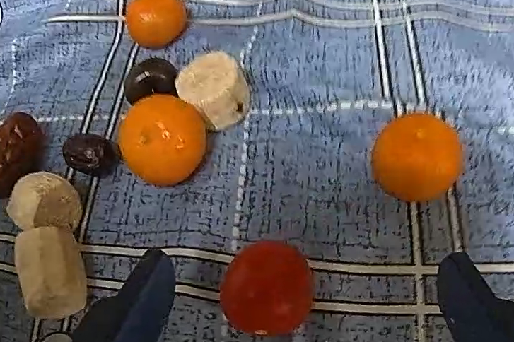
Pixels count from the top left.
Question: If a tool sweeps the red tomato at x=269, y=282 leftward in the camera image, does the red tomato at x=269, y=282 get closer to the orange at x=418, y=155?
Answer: no

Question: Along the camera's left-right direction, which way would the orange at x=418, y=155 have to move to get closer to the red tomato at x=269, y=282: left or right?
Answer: left

